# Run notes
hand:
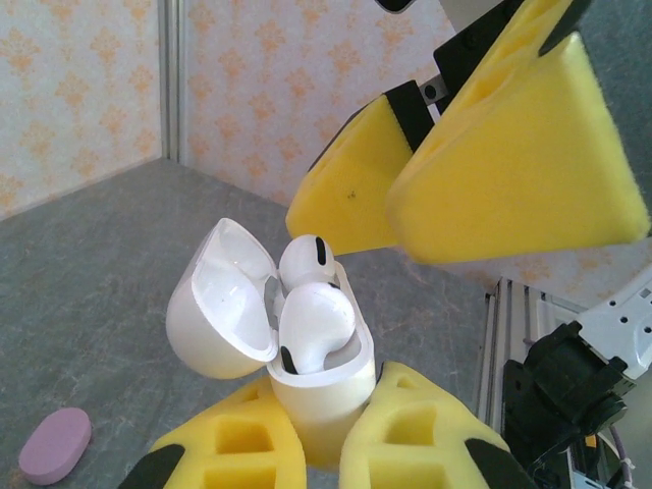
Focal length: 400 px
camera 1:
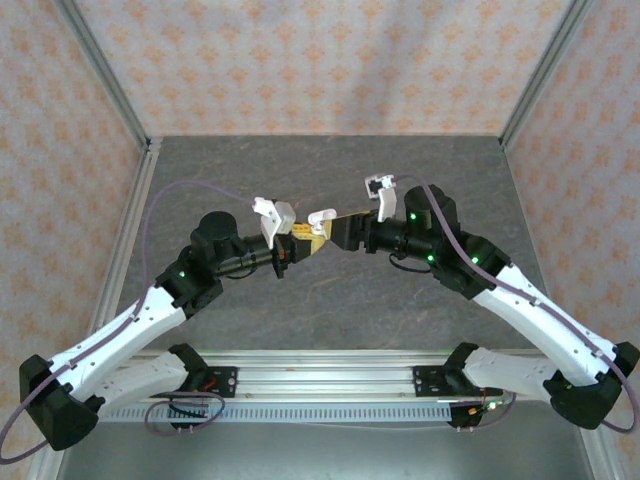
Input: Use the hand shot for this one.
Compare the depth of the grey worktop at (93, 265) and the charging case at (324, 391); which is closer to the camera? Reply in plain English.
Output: Pretty sure it's the charging case.
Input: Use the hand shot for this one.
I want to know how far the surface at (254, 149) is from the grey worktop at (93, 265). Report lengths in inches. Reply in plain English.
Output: Roughly 15.4in.
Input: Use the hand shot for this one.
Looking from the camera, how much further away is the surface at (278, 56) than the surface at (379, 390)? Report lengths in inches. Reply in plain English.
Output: Roughly 24.9in.
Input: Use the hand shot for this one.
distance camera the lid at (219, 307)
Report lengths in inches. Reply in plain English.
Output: Depth: 2.8in.
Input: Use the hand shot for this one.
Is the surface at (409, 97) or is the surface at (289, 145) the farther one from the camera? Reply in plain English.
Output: The more distant is the surface at (289, 145).
